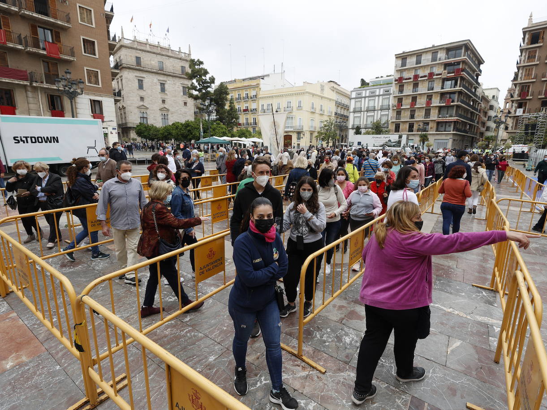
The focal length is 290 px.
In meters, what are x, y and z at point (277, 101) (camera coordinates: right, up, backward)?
(1.00, 22.15, -62.02)

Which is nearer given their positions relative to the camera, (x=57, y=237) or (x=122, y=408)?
(x=122, y=408)

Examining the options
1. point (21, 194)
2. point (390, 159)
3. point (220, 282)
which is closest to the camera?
point (220, 282)

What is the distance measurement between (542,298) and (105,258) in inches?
294

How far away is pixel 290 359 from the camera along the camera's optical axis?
10.0ft

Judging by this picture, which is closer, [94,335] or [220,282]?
[94,335]

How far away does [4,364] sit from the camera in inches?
118

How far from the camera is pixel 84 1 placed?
2848cm

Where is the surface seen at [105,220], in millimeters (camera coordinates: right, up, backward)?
(-2571, -243, -4470)

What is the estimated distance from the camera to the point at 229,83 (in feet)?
239

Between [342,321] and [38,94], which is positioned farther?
[38,94]

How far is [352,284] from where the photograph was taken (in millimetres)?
4702

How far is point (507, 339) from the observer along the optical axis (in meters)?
2.72

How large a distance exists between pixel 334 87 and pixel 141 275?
71840 millimetres

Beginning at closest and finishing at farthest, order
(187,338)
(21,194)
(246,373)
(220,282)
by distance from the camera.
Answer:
(246,373), (187,338), (220,282), (21,194)

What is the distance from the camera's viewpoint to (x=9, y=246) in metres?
3.67

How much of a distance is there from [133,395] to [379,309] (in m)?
2.31

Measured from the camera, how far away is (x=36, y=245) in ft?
20.5

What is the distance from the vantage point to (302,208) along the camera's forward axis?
3363 mm

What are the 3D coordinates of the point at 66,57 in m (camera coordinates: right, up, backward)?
(-19.11, 13.64, -27.11)

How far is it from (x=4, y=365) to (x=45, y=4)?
35158 mm

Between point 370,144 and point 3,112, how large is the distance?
44563 mm

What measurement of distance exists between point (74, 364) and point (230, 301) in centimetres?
190
